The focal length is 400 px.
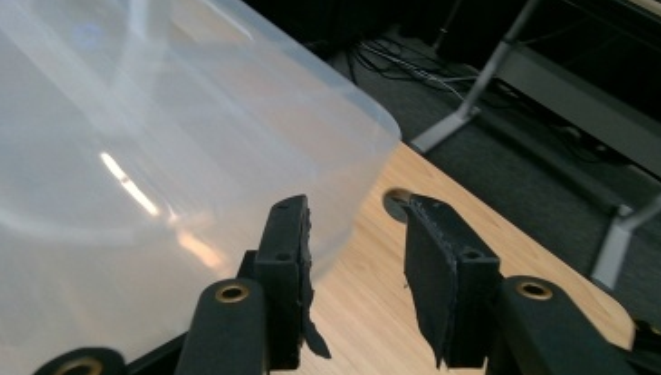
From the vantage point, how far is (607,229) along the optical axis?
1511 millimetres

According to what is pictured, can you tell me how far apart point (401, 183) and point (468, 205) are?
0.081 metres

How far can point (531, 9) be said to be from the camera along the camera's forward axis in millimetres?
1349

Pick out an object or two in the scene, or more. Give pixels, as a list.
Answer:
- box wall [124, 163]

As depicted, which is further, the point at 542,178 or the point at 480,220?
the point at 542,178

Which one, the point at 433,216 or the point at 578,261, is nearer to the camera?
the point at 433,216

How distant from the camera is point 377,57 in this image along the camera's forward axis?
1.907 meters

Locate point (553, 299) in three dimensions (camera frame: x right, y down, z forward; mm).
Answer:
(37, 19, 65)

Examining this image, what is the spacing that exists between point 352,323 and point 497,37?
189.5 cm

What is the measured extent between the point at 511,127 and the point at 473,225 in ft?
5.154

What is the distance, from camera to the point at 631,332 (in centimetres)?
38.7

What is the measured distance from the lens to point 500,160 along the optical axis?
1633 mm

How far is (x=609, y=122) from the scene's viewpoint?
140.1 centimetres

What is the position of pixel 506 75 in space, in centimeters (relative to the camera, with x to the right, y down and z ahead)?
(68.3, -43.6, 154.7)

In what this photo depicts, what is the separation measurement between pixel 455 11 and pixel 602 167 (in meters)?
0.984

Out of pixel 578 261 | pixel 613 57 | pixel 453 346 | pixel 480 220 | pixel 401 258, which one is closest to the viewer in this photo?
pixel 453 346

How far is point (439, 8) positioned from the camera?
1953 mm

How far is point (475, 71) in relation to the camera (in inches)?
78.42
